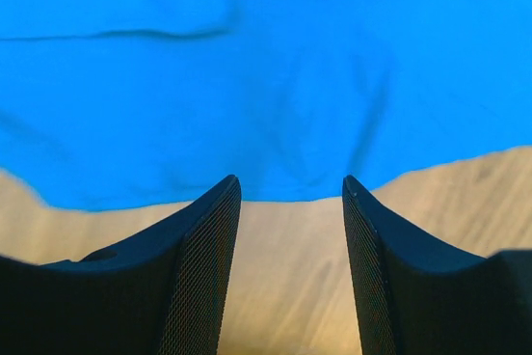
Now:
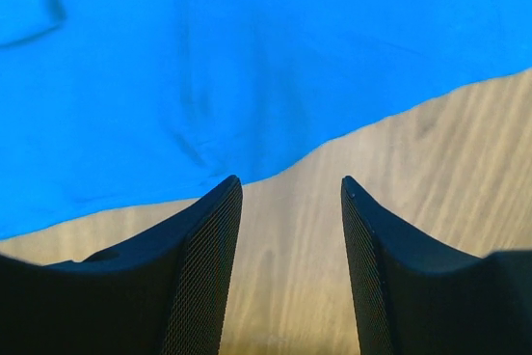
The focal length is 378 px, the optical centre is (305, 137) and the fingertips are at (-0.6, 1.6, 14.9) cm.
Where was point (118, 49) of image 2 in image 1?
[264, 60]
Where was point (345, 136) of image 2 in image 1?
[421, 170]
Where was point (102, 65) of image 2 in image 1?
[246, 70]
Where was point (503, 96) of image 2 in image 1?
out of view
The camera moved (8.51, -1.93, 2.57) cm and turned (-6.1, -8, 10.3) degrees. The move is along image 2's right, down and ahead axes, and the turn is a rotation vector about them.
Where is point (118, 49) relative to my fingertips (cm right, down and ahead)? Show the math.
Match in image 1: (264, 60)
Lens distortion: small
Corrected for the turn = (264, 60) rotated by (6.1, 8, -10.3) degrees = (299, 22)
Parallax in x = 299 − 118 = 181 px
Pixels from centre = 299 − 305 = -6 px
Depth = (focal length × move right − pixels from centre × move ahead) / parallax = (378 × 8.51 − (-6) × 2.57) / 181 = (3216.78 − (-15.42)) / 181 = 3232.2 / 181 = 17.9 cm
Right of the camera = (x − centre x) × depth / focal length = (118 − 305) × 17.9 / 378 = -8.9 cm
Down from the camera = (y − centre y) × depth / focal length = (49 − 137) × 17.9 / 378 = -4.2 cm
From the fingertips = (right, down, depth) − fingertips = (-8.9, -4.2, 17.9) − (-0.6, 1.6, 14.9) = (-8.3, -5.8, 3.0) cm
If I closed now, would that point be between the fingertips? no
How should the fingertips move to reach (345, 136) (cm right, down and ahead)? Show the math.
Match in image 1: (421, 170)
Lens distortion: small
Corrected for the turn = (421, 170) rotated by (6.1, 8, -10.3) degrees = (482, 103)
Parallax in x = 482 − 345 = 137 px
Pixels from centre = 482 − 305 = 177 px
Depth = (focal length × move right − pixels from centre × move ahead) / parallax = (378 × 8.51 − 177 × 2.57) / 137 = (3216.78 − 454.89) / 137 = 2761.89 / 137 = 20.2 cm
Right of the camera = (x − centre x) × depth / focal length = (345 − 305) × 20.2 / 378 = 2.1 cm
Down from the camera = (y − centre y) × depth / focal length = (136 − 137) × 20.2 / 378 = -0.1 cm
From the fingertips = (right, down, depth) − fingertips = (2.1, -0.1, 20.2) − (-0.6, 1.6, 14.9) = (2.7, -1.7, 5.3) cm
If I closed now, would that point be between the fingertips? no
